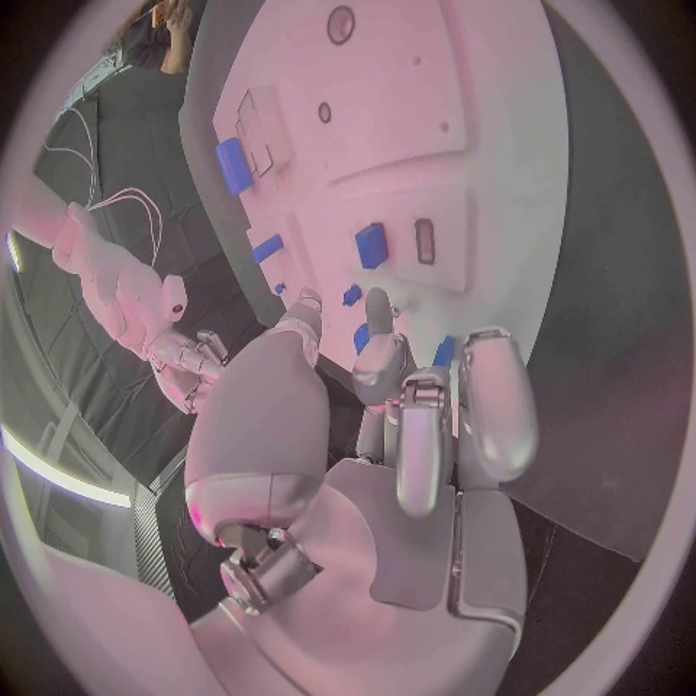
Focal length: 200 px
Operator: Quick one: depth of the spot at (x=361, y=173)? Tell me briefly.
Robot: 4.6 in.
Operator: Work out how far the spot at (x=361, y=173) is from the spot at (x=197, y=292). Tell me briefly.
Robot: 43.4 in
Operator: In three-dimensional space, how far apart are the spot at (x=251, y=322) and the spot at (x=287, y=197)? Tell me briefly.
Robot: approx 48.2 in
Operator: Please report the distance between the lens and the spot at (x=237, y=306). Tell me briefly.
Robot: 43.3 in from the camera.
